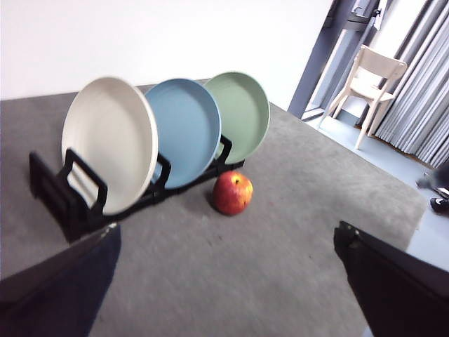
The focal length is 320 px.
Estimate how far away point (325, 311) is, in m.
0.484
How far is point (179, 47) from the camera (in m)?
0.963
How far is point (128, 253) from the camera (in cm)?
46.8
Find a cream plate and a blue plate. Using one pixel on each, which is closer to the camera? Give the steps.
Cream plate: at (109, 144), depth ≈ 51.7 cm
Blue plate: at (183, 130), depth ≈ 58.8 cm
Comparison: 51.7 < 58.8
Answer: cream plate
